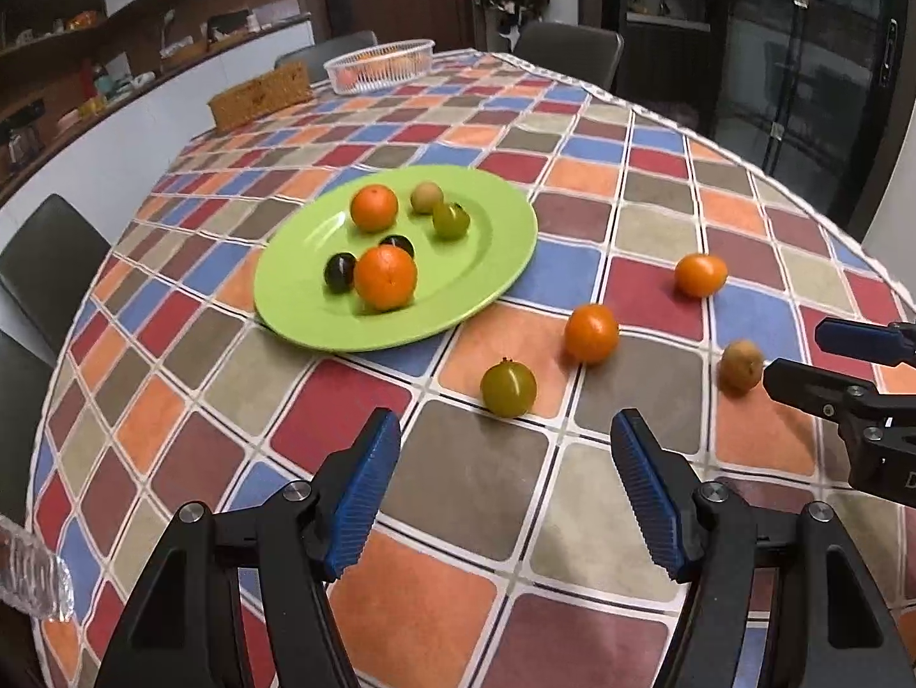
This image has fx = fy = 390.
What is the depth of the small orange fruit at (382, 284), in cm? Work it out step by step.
True size ≈ 3.8 cm
Edge pixels: (373, 307), (397, 248)
Apparent size = √((397 − 373)² + (307 − 248)²) = 64 px
Distance = focal length × true size ÷ apparent size = 390 × 3.8 ÷ 64 = 23.2 cm
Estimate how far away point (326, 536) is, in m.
0.066
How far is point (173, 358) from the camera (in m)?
0.228
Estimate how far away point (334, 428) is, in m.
0.192
